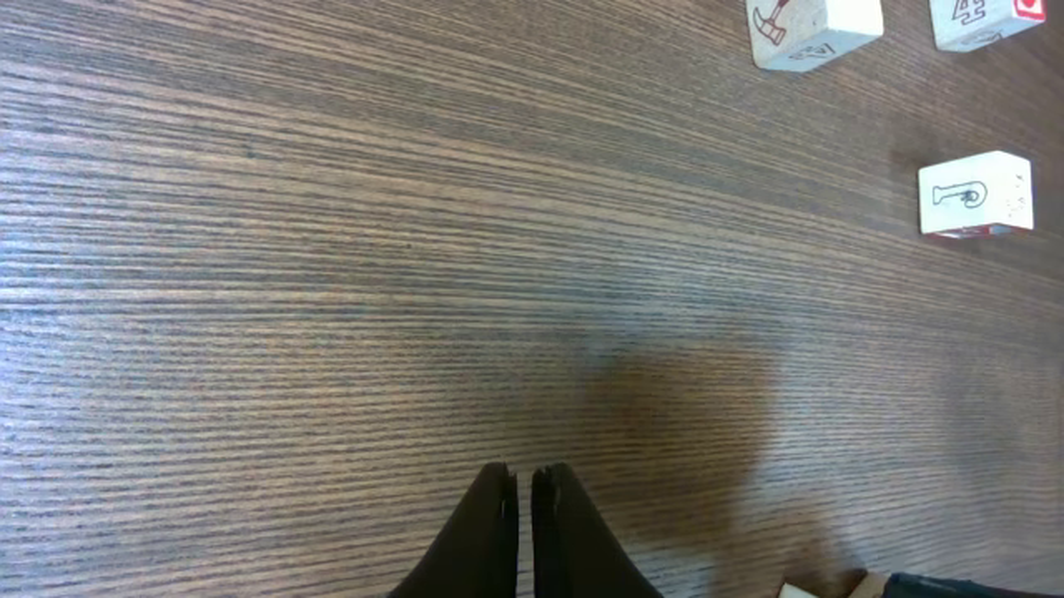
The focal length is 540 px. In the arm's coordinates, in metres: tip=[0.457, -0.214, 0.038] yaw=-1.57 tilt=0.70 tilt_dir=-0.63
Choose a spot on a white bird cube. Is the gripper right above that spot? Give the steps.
White bird cube: pixel (976, 196)
Going straight down, the gripper lands at: (443, 446)
Gap right in the picture ≈ 0.218 m
Gap up in the picture ≈ 0.091 m
Picture right, in the arm's axes = (cos(yaw), sin(yaw)) = (cos(-1.57), sin(-1.57)) = (0.001, -1.000)
Picture up, in the arm's axes = (-sin(yaw), cos(yaw)) = (1.000, 0.001)
Move = gap right × picture right + gap up × picture up = 0.218 × (0.001, -1.000) + 0.091 × (1.000, 0.001) = (0.091, -0.218) m
Target = tip + move = (0.457, -0.214) + (0.091, -0.218) = (0.548, -0.432) m
Length of the move = √(0.091² + (-0.218)²) = 0.236 m
Lined up (within 0.02 m)? 0.236 ≥ 0.02, so no
